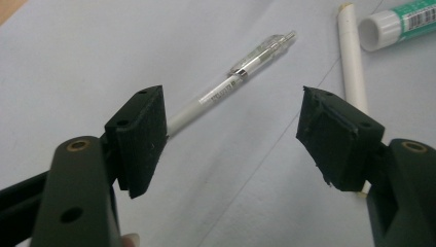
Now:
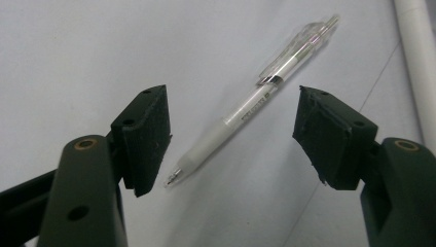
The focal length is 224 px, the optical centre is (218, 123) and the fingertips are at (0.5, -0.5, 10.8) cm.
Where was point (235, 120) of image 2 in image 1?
[207, 99]
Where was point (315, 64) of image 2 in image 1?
[275, 65]
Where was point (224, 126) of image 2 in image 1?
[198, 103]
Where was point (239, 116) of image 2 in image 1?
[209, 96]
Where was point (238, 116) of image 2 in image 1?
[209, 96]
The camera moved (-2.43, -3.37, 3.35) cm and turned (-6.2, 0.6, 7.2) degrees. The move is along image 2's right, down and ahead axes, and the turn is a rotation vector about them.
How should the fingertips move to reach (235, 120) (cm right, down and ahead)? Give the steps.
Same point in image 1: (207, 99)
Lens distortion: small
Corrected for the turn = (207, 99) rotated by (6.2, -0.6, -7.2) degrees = (200, 76)
Parallax in y = 76 − 120 = -44 px
Pixels from centre = 76 − 123 = -47 px
Depth = (focal length × move down − pixels from centre × move ahead) / parallax = (224 × (-3.37) − (-47) × 3.35) / (-44) = (-754.88 − (-157.45)) / (-44) = -597.43 / (-44) = 13.6 cm
Right of the camera = (x − centre x) × depth / focal length = (235 − 218) × 13.6 / 224 = 1.0 cm
Down from the camera = (y − centre y) × depth / focal length = (120 − 123) × 13.6 / 224 = -0.2 cm
From the fingertips = (right, down, depth) − fingertips = (1.0, -0.2, 13.6) − (0.5, -0.5, 10.8) = (0.5, 0.3, 2.8) cm
Would the fingertips close on that exact spot? no
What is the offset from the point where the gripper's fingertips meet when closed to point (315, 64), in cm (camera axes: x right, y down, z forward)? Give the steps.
Same point in image 1: (275, 65)
Lens distortion: small
Corrected for the turn = (275, 65) rotated by (6.2, -0.6, -7.2) degrees = (265, 32)
Parallax in x = 265 − 315 = -50 px
Pixels from centre = 265 − 218 = 47 px
Depth = (focal length × move right − pixels from centre × move ahead) / parallax = (224 × (-2.43) − 47 × 3.35) / (-50) = (-544.32 − 157.45) / (-50) = -701.77 / (-50) = 14.0 cm
Right of the camera = (x − centre x) × depth / focal length = (315 − 218) × 14.0 / 224 = 6.1 cm
Down from the camera = (y − centre y) × depth / focal length = (64 − 123) × 14.0 / 224 = -3.7 cm
From the fingertips = (right, down, depth) − fingertips = (6.1, -3.7, 14.0) − (0.5, -0.5, 10.8) = (5.6, -3.2, 3.2) cm
Would the fingertips close on that exact spot? no
